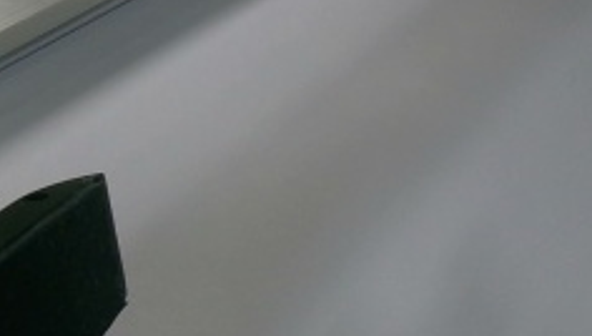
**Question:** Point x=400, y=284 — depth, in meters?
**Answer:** 0.159 meters

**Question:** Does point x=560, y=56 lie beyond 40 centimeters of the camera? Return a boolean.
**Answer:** false

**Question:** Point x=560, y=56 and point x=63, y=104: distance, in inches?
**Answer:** 8.1 inches

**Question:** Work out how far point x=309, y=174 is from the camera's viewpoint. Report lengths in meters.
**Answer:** 0.192 meters

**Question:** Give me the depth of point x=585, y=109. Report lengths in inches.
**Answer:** 8.0 inches

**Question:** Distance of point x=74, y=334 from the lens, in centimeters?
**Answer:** 8.3 centimeters

